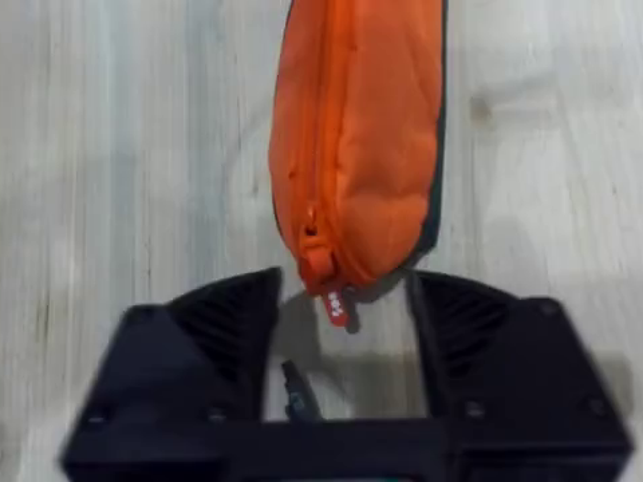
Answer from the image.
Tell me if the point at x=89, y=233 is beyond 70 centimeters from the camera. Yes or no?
No.
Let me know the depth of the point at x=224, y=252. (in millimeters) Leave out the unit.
276
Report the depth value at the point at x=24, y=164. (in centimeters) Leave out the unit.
30.2
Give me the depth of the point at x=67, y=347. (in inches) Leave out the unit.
11.2
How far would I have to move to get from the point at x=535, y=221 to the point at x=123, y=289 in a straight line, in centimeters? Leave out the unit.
22.9
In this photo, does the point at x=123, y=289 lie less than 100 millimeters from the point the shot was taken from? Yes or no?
No.
